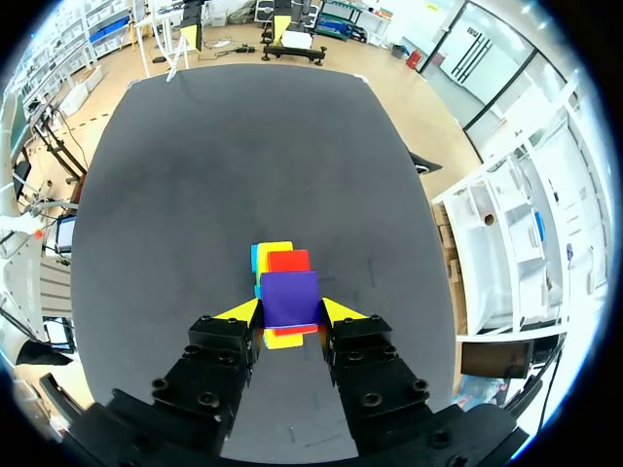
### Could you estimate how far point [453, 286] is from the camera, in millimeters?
1208 mm.

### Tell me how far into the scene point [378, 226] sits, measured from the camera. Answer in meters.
0.309 m.

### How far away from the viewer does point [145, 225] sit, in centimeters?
23.5 cm.

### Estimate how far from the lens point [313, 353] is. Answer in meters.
0.228 m.

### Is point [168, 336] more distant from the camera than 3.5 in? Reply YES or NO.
YES.

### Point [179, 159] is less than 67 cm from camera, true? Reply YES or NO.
YES.

